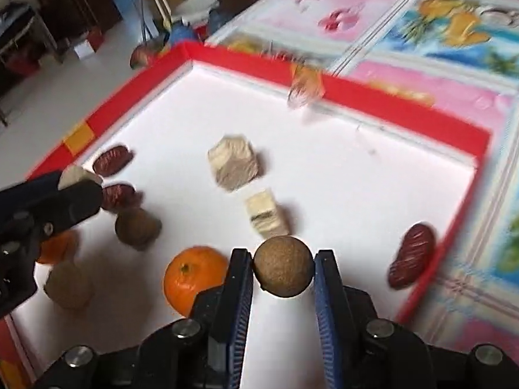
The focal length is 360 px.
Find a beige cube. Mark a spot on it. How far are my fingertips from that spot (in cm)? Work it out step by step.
Where the fingertips would meet: at (285, 265), depth: about 12.9 cm
Beige cube: at (233, 159), depth: about 18.6 cm
Forward = object depth - fingertip depth = 18.6 - 12.9 = 5.7 cm
Right of the fingertips: about -2.7 cm
Down from the fingertips: about -4.0 cm
Straight-line distance = sqrt(forward^2 + right^2 + down^2) = sqrt(5.7^2 + (-2.7)^2 + (-4.0)^2) = 7.5 cm
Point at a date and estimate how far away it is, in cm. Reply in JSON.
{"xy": [418, 244], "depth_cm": 14.0}
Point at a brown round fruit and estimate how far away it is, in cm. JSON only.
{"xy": [285, 268], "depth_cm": 10.8}
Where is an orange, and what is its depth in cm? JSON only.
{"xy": [197, 268], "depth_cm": 13.9}
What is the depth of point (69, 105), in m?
2.165
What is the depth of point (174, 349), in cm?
6.6
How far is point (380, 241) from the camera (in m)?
0.161
